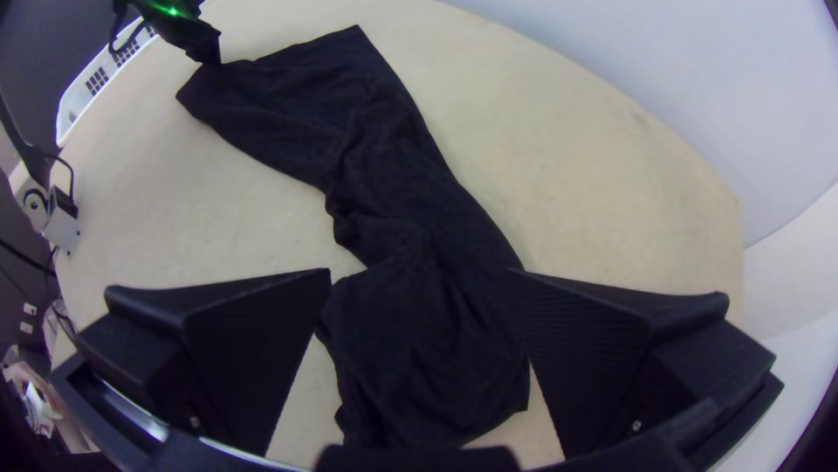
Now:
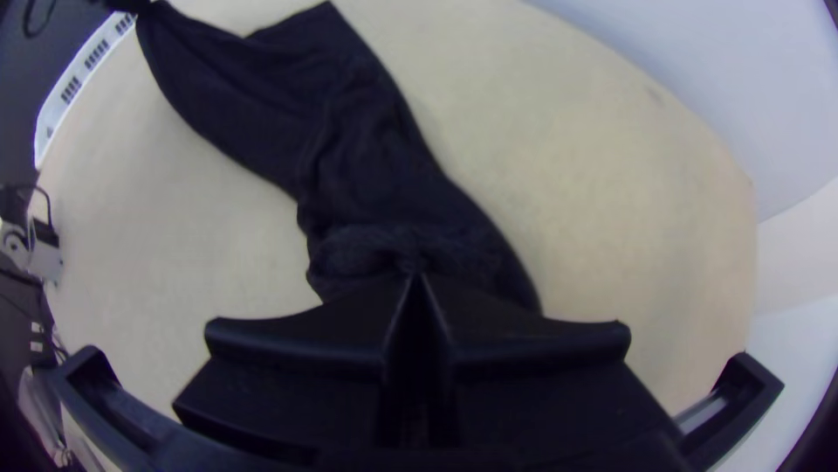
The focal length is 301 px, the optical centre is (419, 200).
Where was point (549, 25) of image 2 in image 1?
[546, 56]
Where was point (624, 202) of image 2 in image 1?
[608, 208]
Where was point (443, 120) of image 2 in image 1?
[449, 132]
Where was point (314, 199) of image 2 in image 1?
[339, 187]
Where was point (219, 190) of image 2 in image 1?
[250, 178]
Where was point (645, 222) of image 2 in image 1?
[628, 226]
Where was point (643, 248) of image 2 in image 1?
[627, 249]
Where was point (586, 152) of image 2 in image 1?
[573, 164]
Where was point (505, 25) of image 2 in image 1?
[507, 55]
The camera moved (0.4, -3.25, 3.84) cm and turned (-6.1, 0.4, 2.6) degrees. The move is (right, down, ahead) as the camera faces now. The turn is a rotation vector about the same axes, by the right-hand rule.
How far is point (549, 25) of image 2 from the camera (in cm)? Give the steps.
In image 1: (546, 56)
Lens distortion: too large to triangulate
Estimated depth ≈ 33.0 cm
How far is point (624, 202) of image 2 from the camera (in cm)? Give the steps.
In image 1: (608, 208)
Lens distortion: too large to triangulate
Estimated depth ≈ 24.2 cm
